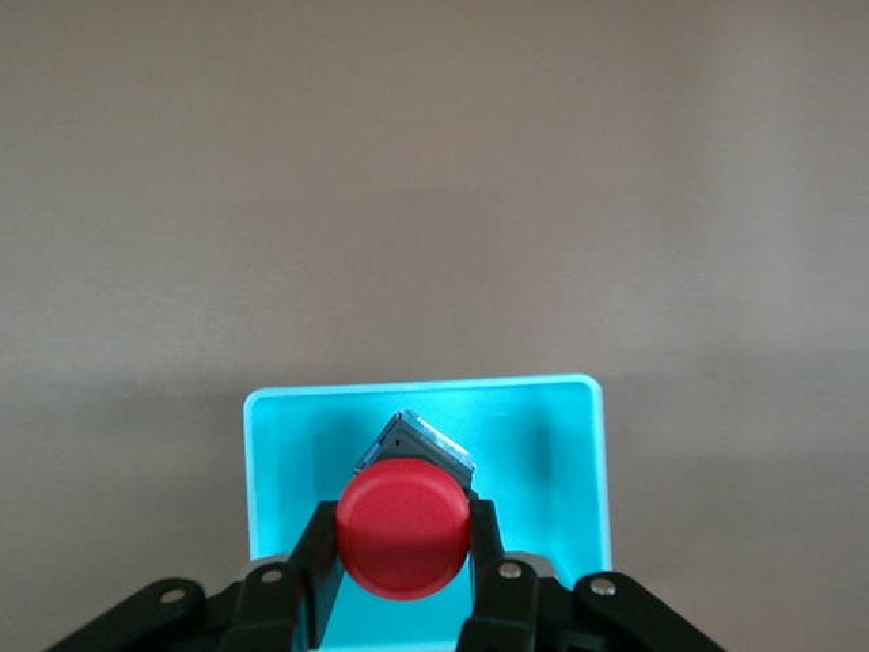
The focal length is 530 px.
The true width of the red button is 3.6 cm.
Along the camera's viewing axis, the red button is 14.1 cm out.
